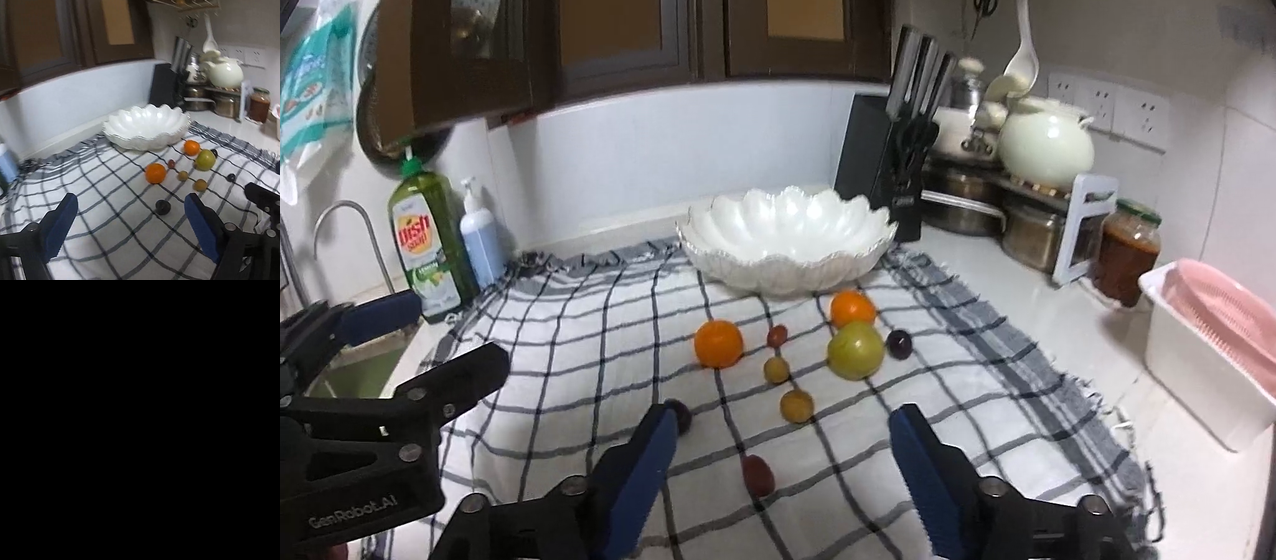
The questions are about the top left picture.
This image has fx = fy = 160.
### Estimate depth: the dark plum at pixel (163, 206).
(A) 25.5 centimeters
(B) 48.9 centimeters
(C) 13.3 centimeters
(D) 93.9 centimeters
A

### For this photo, is the bowl at pixel (148, 126) or the spot at (158, 232) closer to the camera?
(A) the bowl at pixel (148, 126)
(B) the spot at (158, 232)
B

### What distance is there between the bowl at pixel (148, 126) and the dark plum at pixel (163, 206)?
(A) 141.0 centimeters
(B) 72.4 centimeters
(C) 37.1 centimeters
C

